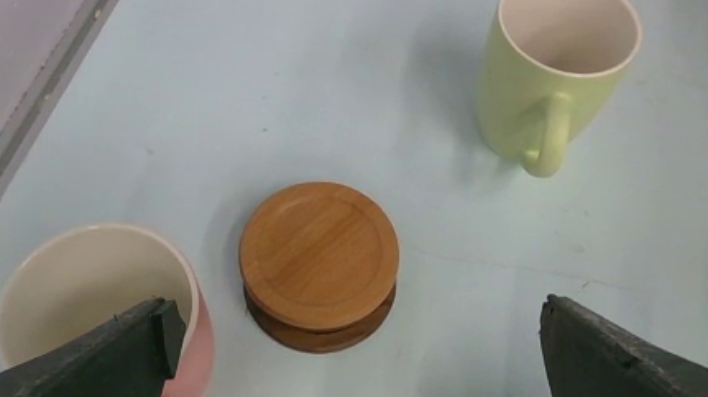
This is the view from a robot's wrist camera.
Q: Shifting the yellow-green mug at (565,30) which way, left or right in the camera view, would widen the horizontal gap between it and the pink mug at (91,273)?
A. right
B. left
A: A
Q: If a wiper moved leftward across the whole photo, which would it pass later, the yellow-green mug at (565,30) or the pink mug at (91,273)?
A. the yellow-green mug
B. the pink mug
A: B
